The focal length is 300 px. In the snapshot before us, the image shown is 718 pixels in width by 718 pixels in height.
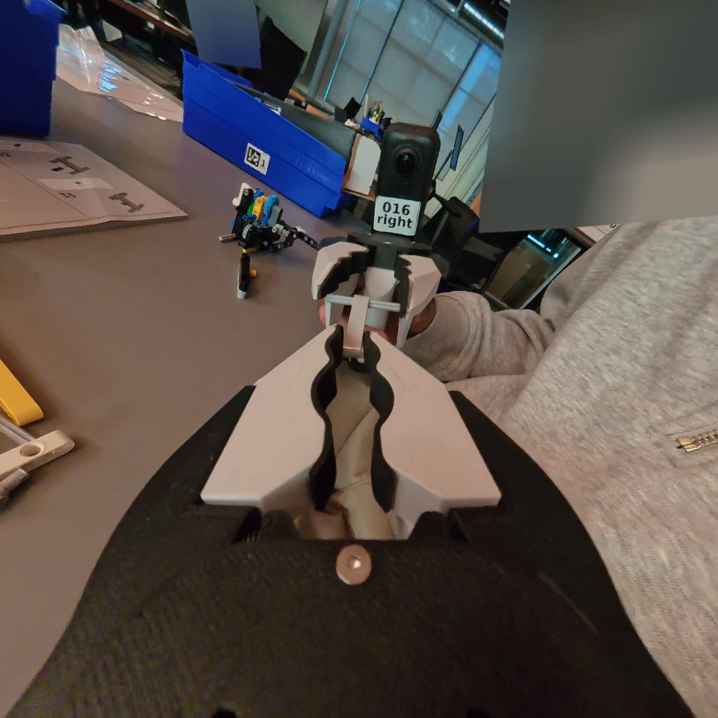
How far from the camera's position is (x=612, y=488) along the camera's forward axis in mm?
137

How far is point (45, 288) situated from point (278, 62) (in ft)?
8.716

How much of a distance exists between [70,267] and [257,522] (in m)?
0.235

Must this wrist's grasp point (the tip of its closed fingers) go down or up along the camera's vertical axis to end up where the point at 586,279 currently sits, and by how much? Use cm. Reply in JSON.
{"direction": "up", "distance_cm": 5.8}

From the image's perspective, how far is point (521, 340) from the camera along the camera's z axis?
0.333m

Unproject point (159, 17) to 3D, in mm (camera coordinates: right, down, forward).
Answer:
(-1213, -2081, 1835)

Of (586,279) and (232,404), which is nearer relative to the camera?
(232,404)

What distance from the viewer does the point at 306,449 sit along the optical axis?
0.246 feet

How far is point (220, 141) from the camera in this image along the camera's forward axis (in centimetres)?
49.9

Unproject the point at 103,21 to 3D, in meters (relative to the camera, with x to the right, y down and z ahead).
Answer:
(-2.370, -3.121, 2.789)

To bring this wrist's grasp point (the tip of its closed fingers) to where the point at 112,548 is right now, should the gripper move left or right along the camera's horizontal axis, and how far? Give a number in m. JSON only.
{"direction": "left", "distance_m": 0.046}

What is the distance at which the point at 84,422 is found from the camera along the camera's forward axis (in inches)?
5.48

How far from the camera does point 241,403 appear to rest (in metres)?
0.089

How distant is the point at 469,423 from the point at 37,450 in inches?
6.47

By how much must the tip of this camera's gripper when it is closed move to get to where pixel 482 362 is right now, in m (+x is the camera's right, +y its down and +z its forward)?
(0.133, 0.018, 0.173)

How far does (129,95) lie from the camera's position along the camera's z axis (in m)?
0.502

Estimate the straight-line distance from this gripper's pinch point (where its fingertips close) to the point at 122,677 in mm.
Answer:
130

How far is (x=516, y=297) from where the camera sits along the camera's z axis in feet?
12.104

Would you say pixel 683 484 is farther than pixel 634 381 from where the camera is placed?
No

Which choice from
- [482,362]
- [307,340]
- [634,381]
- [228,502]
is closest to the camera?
[228,502]

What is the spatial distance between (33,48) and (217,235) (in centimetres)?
18.0

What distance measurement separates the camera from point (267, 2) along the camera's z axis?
14.582 feet

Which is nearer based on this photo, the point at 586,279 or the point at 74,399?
the point at 74,399

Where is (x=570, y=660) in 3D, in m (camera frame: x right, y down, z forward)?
(0.029, 0.041, 0.041)

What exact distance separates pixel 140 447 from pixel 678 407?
266 millimetres

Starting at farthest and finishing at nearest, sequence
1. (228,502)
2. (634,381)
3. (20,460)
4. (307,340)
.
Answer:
(307,340)
(634,381)
(20,460)
(228,502)
